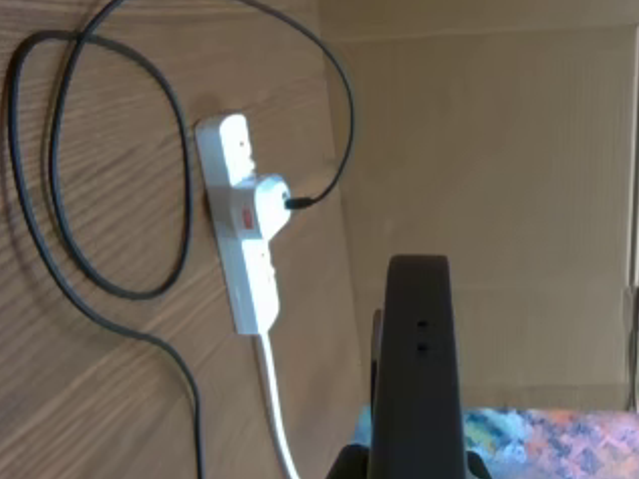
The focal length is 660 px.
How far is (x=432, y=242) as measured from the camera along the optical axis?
0.99m

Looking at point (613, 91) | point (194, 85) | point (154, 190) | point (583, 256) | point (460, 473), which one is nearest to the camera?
point (460, 473)

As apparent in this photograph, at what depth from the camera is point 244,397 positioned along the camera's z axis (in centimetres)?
65.8

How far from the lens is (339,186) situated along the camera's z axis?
998mm

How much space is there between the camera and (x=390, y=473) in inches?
3.00

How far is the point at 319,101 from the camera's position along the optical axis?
0.91 metres

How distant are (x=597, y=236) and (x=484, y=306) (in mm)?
205

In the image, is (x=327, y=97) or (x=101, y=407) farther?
(x=327, y=97)

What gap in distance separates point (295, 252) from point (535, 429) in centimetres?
56.3

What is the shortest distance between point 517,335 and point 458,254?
16.5cm

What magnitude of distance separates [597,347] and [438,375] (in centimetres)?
99.1

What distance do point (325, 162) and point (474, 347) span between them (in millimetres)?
385

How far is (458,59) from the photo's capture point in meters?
0.88

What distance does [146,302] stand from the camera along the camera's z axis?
0.51 metres

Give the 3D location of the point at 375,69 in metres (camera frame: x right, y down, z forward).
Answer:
(0.081, -0.239, 0.922)

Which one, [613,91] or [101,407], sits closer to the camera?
[101,407]

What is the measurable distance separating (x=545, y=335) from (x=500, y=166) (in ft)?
0.93

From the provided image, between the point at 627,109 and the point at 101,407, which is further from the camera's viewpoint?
the point at 627,109

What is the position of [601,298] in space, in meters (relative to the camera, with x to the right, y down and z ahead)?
(0.430, 0.091, 0.947)

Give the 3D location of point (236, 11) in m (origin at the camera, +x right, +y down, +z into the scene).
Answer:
(-0.078, -0.224, 0.662)

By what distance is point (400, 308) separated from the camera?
107 millimetres

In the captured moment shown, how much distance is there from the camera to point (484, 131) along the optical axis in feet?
2.97

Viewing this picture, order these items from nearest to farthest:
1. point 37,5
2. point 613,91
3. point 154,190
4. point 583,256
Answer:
point 37,5 → point 154,190 → point 613,91 → point 583,256
